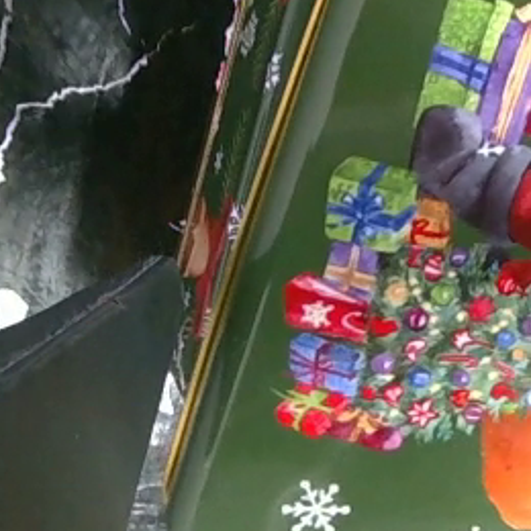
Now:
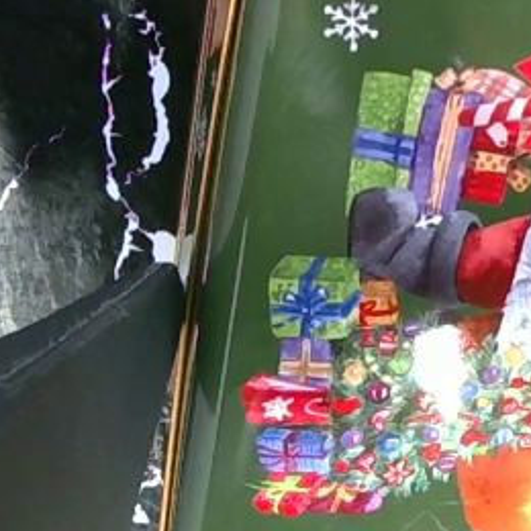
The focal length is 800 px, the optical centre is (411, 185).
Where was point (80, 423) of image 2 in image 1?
on the gripper
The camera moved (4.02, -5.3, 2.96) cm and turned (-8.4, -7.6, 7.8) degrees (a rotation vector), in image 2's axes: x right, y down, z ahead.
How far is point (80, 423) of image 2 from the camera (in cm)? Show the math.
Same point in image 1: it moves with the camera, so can't triangulate
Estimated depth: about 10.3 cm
